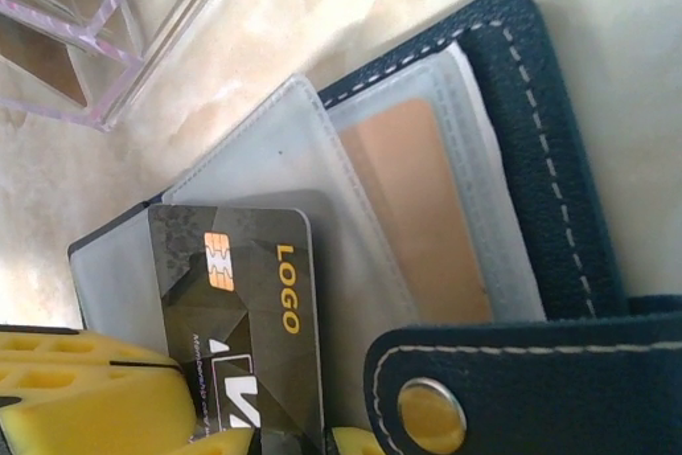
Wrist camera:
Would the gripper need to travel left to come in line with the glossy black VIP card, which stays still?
yes
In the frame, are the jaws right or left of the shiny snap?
left
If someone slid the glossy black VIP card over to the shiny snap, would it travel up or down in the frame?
down
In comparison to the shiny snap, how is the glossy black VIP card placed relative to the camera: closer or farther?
farther
